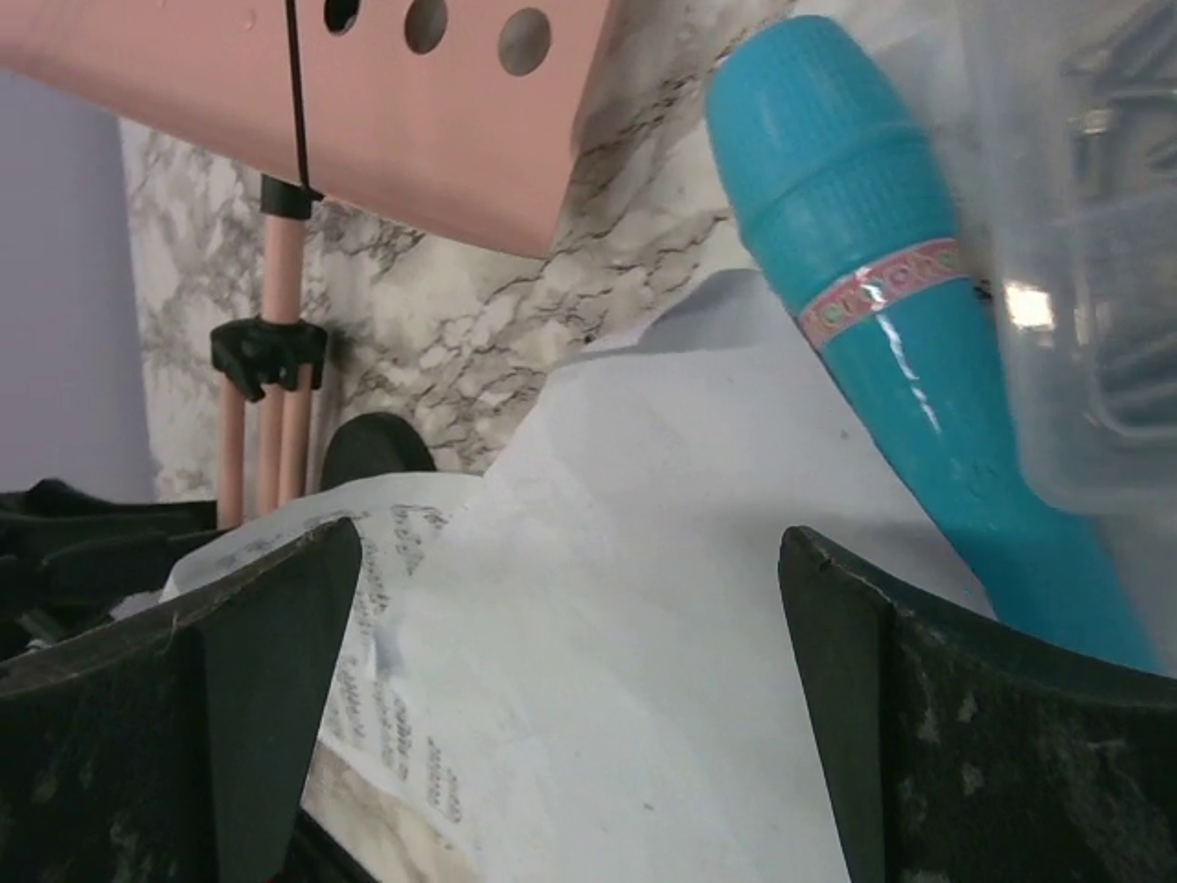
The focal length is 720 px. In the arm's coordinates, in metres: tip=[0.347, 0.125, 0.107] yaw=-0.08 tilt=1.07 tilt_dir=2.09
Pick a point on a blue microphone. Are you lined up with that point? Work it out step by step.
Blue microphone: pixel (839, 201)
Going straight down, the gripper lands at: (770, 503)
Error right in the picture ~ 0.036 m
Error up in the picture ~ 0.070 m
Picture right, in the arm's axes = (cos(yaw), sin(yaw)) = (cos(-0.08), sin(-0.08)) = (0.997, -0.080)
Picture up, in the arm's axes = (-sin(yaw), cos(yaw)) = (0.080, 0.997)
Move = error right * picture right + error up * picture up = 0.036 * (0.997, -0.080) + 0.070 * (0.080, 0.997) = (0.041, 0.067) m
New position = tip + move = (0.347, 0.125) + (0.041, 0.067) = (0.388, 0.192) m
Length of the move = sqrt(0.041**2 + 0.067**2) = 0.079 m
Lined up (within 0.02 m)? 0.079 >= 0.02, so no
